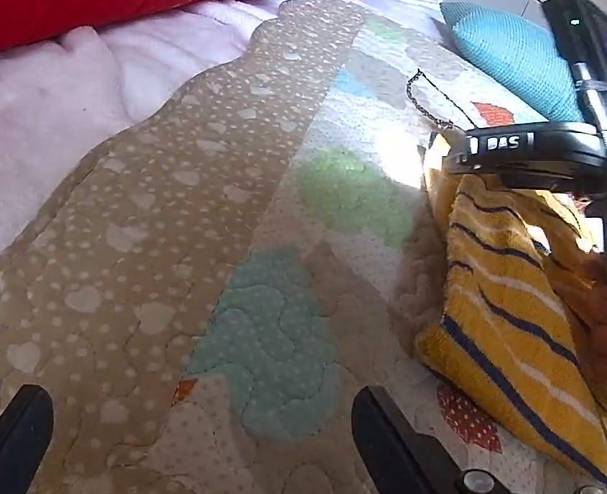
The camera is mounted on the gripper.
(1) Depth of pixel (0, 386) from the viewer?
Solution: Its depth is about 11.9 centimeters.
(2) 11 centimeters — is pixel (269, 374) closer than that to the camera? Yes or no?
Solution: no
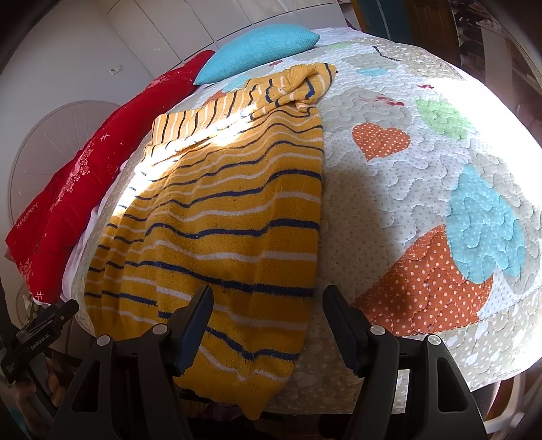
(3) Depth of pixel (109, 111) from the viewer?
Solution: Its depth is about 120.6 centimeters.
(4) 20 centimeters — is pixel (207, 304) closer than that to the camera? Yes or no?
Solution: yes
